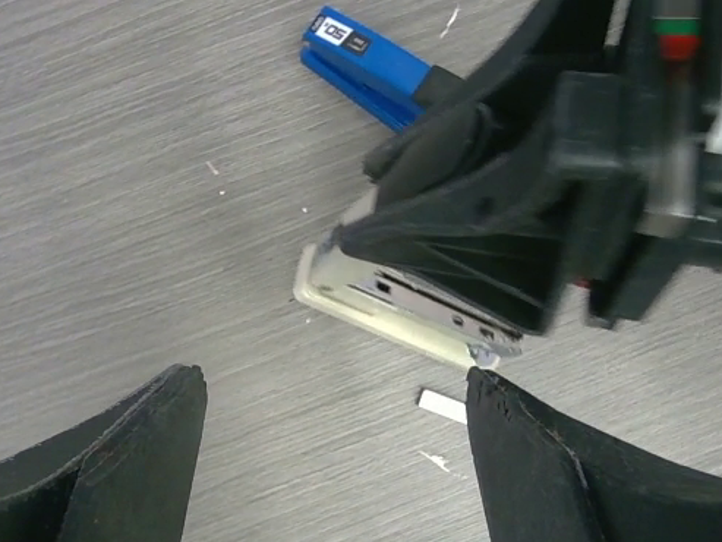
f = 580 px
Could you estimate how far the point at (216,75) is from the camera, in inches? 15.2 inches
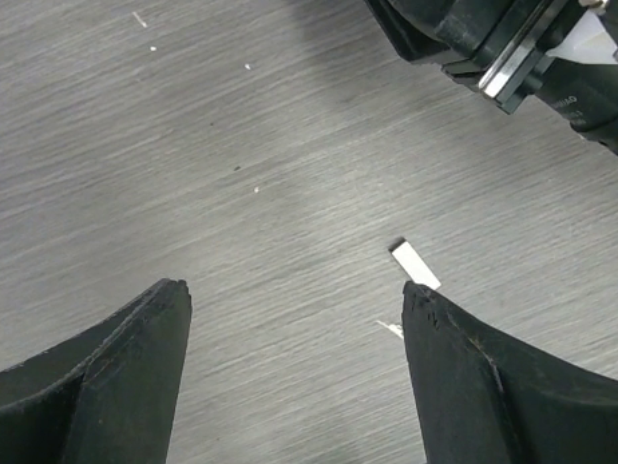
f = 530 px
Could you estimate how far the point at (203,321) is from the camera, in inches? 13.2 inches
